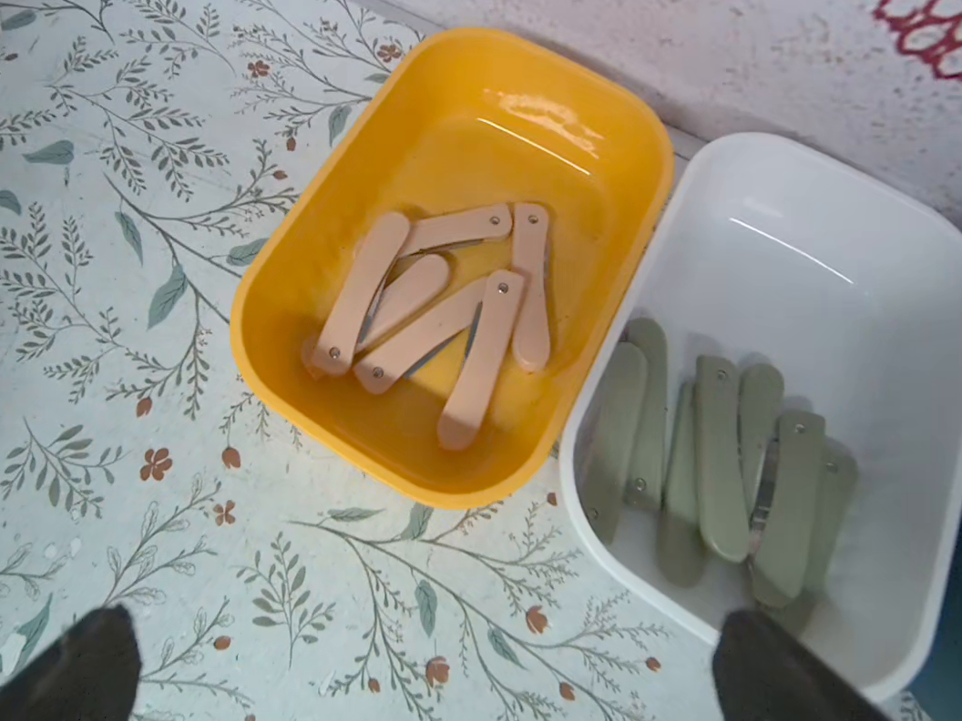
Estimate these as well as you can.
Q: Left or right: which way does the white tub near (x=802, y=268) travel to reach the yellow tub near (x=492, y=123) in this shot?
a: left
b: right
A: a
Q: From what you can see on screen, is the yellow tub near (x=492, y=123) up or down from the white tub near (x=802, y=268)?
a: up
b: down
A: a
